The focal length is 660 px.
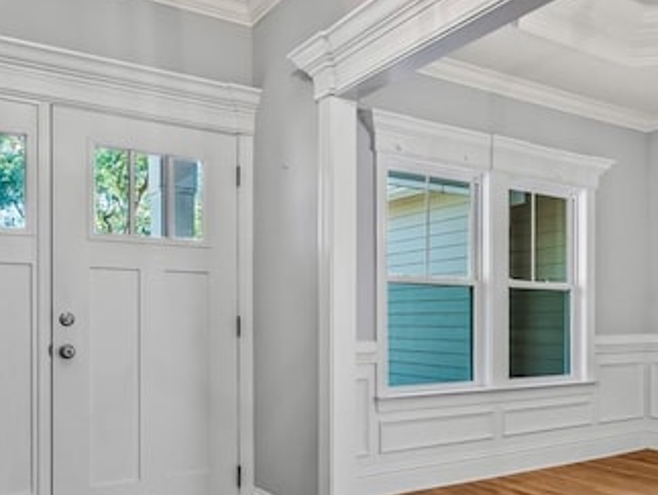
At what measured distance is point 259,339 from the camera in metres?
3.47

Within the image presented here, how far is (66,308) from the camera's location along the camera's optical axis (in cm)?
303

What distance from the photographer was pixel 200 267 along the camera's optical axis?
11.2 ft

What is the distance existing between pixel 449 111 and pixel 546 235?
1.31 metres

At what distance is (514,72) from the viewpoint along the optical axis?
4.63 metres

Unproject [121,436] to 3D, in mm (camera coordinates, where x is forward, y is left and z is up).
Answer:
(3112, 999, -917)

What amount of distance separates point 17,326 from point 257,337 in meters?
1.16

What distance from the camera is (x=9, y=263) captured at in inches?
115

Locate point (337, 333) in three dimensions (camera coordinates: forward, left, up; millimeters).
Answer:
(2925, -36, -389)

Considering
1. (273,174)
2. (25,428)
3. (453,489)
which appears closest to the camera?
(25,428)

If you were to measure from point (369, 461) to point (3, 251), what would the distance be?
231 cm

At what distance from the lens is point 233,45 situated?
12.0 feet

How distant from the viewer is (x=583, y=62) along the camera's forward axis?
4.47m

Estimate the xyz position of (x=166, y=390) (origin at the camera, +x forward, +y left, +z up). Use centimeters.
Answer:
(326, 82, -72)

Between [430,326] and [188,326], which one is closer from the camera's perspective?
[188,326]

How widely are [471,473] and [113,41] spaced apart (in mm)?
3348

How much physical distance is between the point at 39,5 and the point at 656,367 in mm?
5047

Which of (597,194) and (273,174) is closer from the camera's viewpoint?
(273,174)

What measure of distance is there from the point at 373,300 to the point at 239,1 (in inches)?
71.4

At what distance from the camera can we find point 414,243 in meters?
4.32

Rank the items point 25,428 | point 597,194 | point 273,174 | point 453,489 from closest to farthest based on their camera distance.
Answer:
point 25,428 → point 273,174 → point 453,489 → point 597,194

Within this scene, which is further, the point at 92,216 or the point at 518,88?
the point at 518,88

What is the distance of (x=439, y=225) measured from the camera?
4438 millimetres
